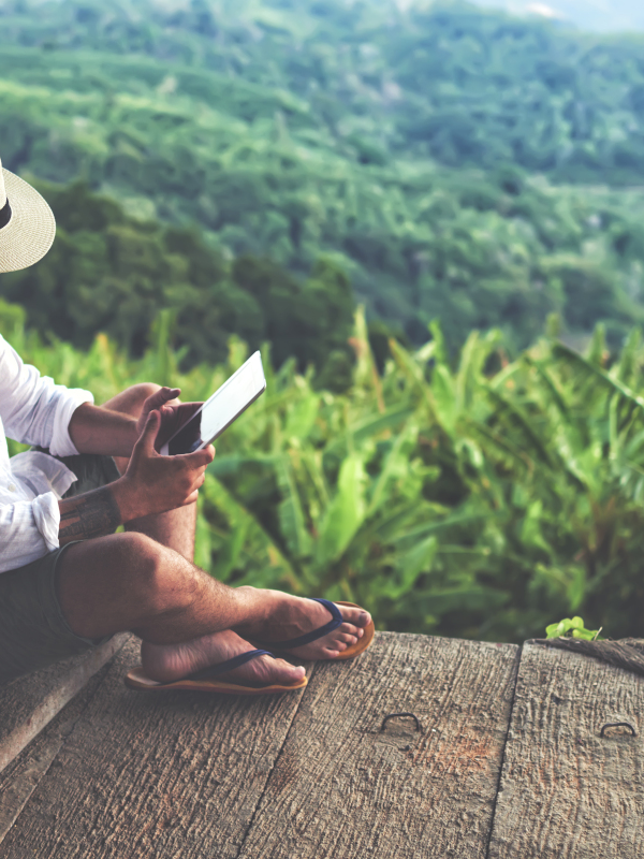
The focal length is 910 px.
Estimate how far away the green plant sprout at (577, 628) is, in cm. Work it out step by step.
Opposite edges: (547, 625), (603, 629)
Physical size ≈ 13.2 cm
Size in the image = √((603 - 547)² + (629 - 625)²) = 56 px
Depth = focal length · physical size / size in the image = 910 · 13.2 / 56 = 214.5 cm
